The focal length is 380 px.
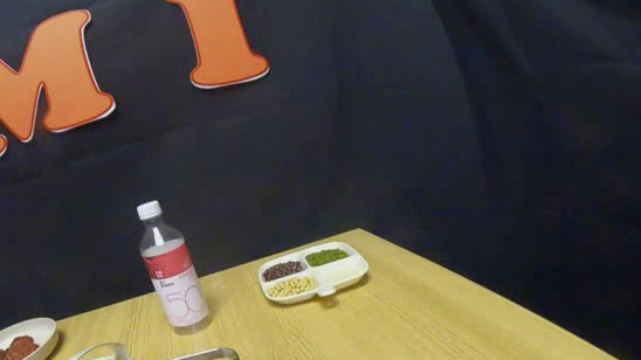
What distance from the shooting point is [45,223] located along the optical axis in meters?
0.605

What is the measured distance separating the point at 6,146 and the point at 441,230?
38.43 inches

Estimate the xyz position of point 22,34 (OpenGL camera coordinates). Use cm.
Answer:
(-57.3, 42.0, -58.1)

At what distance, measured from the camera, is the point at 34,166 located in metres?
0.597

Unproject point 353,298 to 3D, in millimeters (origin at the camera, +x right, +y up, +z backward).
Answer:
(45, -164, -451)

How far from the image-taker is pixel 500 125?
83.2 centimetres

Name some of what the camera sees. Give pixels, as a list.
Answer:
- upright clear plastic bottle (173, 269)

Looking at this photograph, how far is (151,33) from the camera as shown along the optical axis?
67.6 centimetres

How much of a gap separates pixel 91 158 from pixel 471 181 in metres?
0.847

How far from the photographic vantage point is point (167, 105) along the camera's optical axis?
0.687 meters

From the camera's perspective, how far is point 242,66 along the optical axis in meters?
0.736

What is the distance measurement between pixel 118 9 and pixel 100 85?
209 mm

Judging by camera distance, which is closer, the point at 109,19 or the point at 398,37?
the point at 109,19

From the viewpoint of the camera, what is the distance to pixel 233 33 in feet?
2.395

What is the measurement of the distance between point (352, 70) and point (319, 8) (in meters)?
0.183

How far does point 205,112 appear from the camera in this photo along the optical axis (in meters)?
0.710

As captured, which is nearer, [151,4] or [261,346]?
[261,346]

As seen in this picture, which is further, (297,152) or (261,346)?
(297,152)
